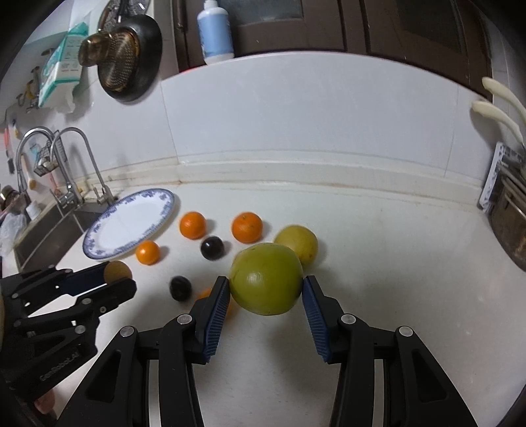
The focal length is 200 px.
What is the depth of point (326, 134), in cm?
32.1
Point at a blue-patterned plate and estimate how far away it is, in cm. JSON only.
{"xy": [137, 215], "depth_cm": 34.8}
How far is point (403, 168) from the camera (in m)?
0.31
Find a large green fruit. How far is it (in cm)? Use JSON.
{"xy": [265, 272], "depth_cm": 10.1}
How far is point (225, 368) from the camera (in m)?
0.14
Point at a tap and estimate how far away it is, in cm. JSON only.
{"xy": [107, 197], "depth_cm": 42.7}
